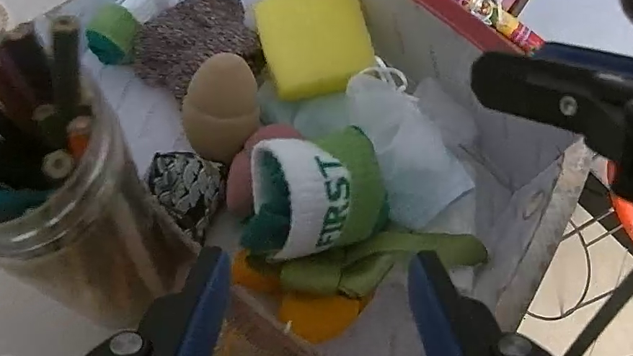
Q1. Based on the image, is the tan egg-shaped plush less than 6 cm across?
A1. Yes.

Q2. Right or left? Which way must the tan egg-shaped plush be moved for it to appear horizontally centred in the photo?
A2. Right.

